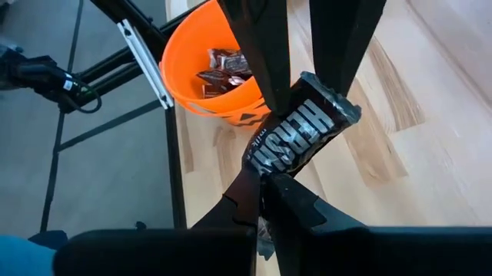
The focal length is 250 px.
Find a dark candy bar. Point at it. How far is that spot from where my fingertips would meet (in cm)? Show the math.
Where the fingertips would meet: pixel (269, 178), depth ~ 10.9 cm
Dark candy bar: pixel (289, 138), depth ~ 9.7 cm
Ahead = object depth - fingertip depth = 9.7 - 10.9 = -1.2 cm
Right of the fingertips ~ 0.7 cm
Down from the fingertips ~ -1.8 cm
Straight-line distance = sqrt(ahead**2 + right**2 + down**2) = sqrt((-1.2)**2 + 0.7**2 + (-1.8)**2) = 2.3 cm
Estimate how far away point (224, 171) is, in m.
0.35
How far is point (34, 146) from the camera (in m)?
2.14
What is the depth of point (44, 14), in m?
3.08
